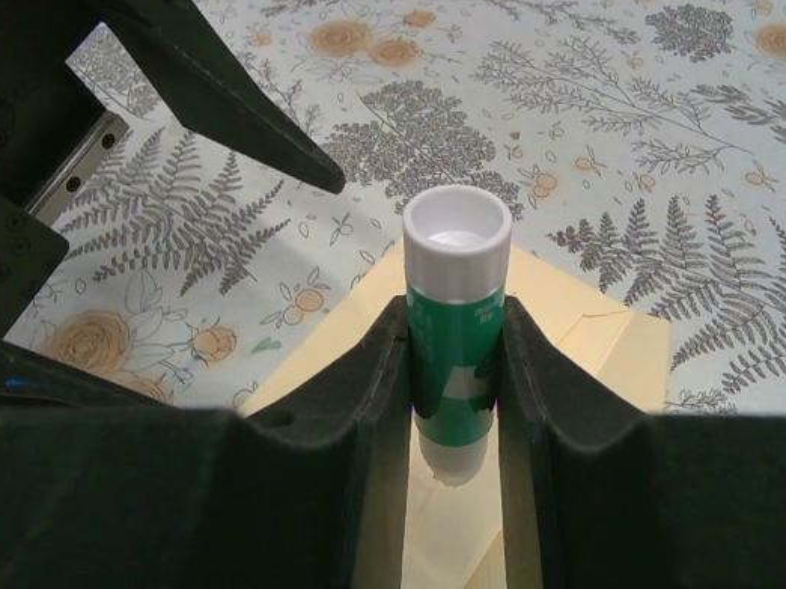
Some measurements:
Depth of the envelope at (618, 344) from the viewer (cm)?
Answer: 25 centimeters
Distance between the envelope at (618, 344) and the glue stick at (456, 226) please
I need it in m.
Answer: 0.16 meters
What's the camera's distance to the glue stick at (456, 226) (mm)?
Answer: 109 millimeters
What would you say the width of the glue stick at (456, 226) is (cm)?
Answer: 2 centimeters
